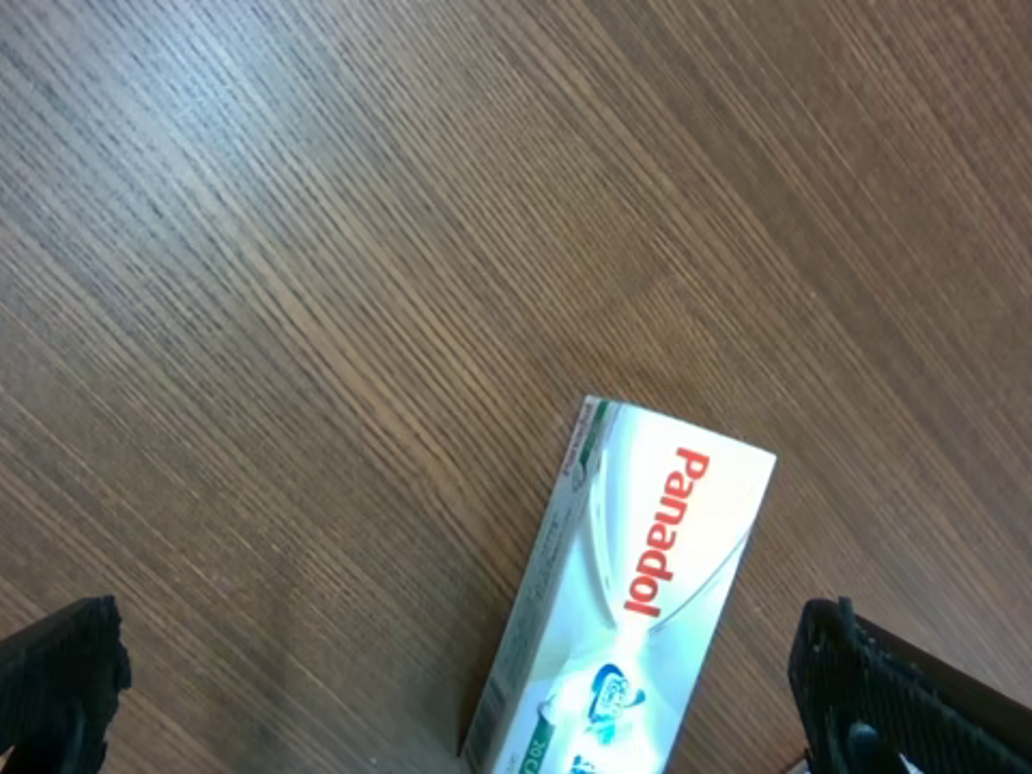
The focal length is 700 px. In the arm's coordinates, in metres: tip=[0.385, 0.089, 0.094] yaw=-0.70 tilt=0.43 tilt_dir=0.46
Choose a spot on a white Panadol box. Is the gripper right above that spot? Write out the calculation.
White Panadol box: at (658, 493)
Spot straight below the gripper: (391, 483)
Offset right in the image ≈ 0.071 m
Offset up in the image ≈ 0.000 m
Image right, in the arm's axes = (cos(yaw), sin(yaw)) = (cos(-0.70), sin(-0.70)) = (0.765, -0.644)
Image up, in the arm's axes = (-sin(yaw), cos(yaw)) = (0.644, 0.765)
Move = offset right × image right + offset up × image up = 0.071 × (0.765, -0.644) + 0.000 × (0.644, 0.765) = (0.054, -0.046) m
Target = tip + move = (0.385, 0.089) + (0.054, -0.046) = (0.439, 0.043) m
Length of the move = √(0.054² + (-0.046)²) = 0.071 m
Lined up (within 0.02 m)? 0.071 ≥ 0.02, so no
